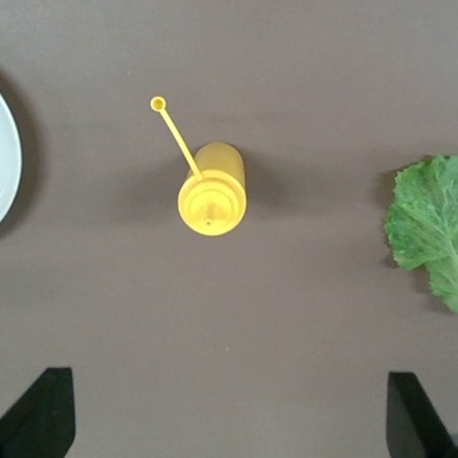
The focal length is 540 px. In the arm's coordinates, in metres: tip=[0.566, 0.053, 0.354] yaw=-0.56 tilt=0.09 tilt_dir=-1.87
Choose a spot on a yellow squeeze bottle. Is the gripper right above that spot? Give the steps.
Yellow squeeze bottle: at (213, 190)
Spot straight below the gripper: (244, 214)
Error right in the image ≈ -0.021 m
Error up in the image ≈ 0.018 m
Image right, in the arm's axes = (cos(yaw), sin(yaw)) = (cos(-0.56), sin(-0.56)) = (0.847, -0.531)
Image up, in the arm's axes = (-sin(yaw), cos(yaw)) = (0.531, 0.847)
Move = error right × image right + error up × image up = -0.021 × (0.847, -0.531) + 0.018 × (0.531, 0.847) = (-0.008, 0.026) m
New position = tip + move = (0.566, 0.053) + (-0.008, 0.026) = (0.558, 0.079) m
Distance to move = √((-0.008)² + 0.026²) = 0.027 m
Lined up (within 0.02 m)? 0.027 ≥ 0.02, so no
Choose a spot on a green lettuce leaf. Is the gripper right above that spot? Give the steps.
Green lettuce leaf: at (443, 213)
Spot straight below the gripper: (244, 214)
Error right in the image ≈ 0.185 m
Error up in the image ≈ -0.035 m
Image right, in the arm's axes = (cos(yaw), sin(yaw)) = (cos(-0.56), sin(-0.56)) = (0.847, -0.531)
Image up, in the arm's axes = (-sin(yaw), cos(yaw)) = (0.531, 0.847)
Move = error right × image right + error up × image up = 0.185 × (0.847, -0.531) + (-0.035) × (0.531, 0.847) = (0.138, -0.128) m
New position = tip + move = (0.566, 0.053) + (0.138, -0.128) = (0.704, -0.075) m
Distance to move = √(0.138² + (-0.128)²) = 0.188 m
Lined up (within 0.02 m)? 0.188 ≥ 0.02, so no
